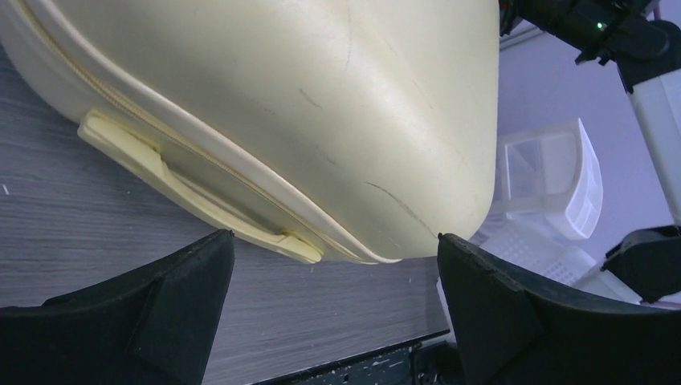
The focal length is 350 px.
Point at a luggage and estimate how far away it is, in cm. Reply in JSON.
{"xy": [321, 120], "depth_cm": 17.7}
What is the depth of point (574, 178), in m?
0.56
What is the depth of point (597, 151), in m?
0.77
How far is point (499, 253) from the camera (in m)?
0.59
